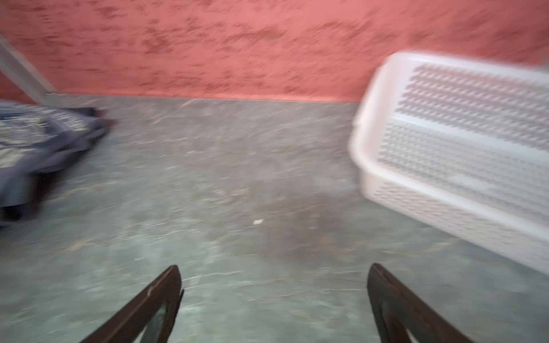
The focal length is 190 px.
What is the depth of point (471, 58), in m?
0.35
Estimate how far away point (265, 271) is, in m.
0.25
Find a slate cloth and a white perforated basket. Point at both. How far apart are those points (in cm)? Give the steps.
Slate cloth: pixel (44, 135), depth ≈ 36.4 cm
White perforated basket: pixel (449, 143), depth ≈ 33.3 cm
Difference across the image ≈ 73.8 cm
Depth difference = 36.4 − 33.3 = 3.1 cm
Total distance = √(difference across the image² + depth difference²) = √(73.8² + 3.1²) = 73.9 cm
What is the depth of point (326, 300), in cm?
22.5
